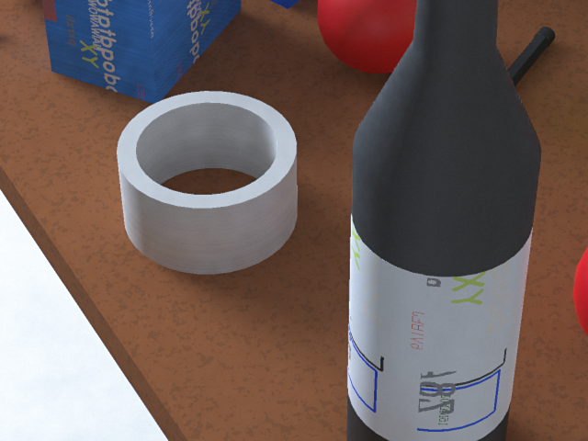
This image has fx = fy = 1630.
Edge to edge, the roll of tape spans 9.3 centimeters.
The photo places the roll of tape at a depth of 92.0 centimeters.
